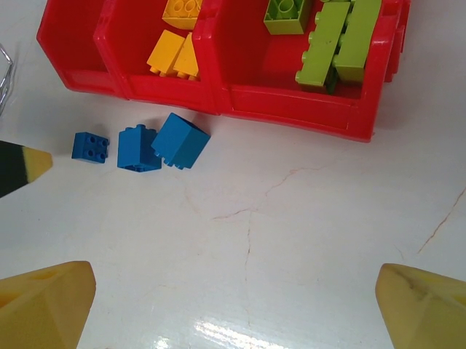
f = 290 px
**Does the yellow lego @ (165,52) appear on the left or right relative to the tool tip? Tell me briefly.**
Looks like left.

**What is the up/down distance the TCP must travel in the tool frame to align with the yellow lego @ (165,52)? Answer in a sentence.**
Shift 5.4 centimetres up to line up.

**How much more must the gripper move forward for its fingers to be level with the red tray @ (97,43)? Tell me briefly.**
Around 22.1 centimetres forward.

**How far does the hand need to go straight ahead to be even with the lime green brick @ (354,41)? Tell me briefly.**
About 14.3 centimetres along the axis.

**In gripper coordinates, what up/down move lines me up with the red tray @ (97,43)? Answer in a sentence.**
Go 6.3 centimetres up.

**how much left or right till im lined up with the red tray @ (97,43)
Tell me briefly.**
About 12.8 centimetres left, I think.

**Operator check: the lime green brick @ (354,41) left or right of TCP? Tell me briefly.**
Easy: right.

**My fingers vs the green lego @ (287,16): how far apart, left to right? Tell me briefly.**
About 4.2 centimetres right, I think.

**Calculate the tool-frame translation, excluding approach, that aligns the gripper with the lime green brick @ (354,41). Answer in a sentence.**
It's 8.0 centimetres right and 6.6 centimetres up.

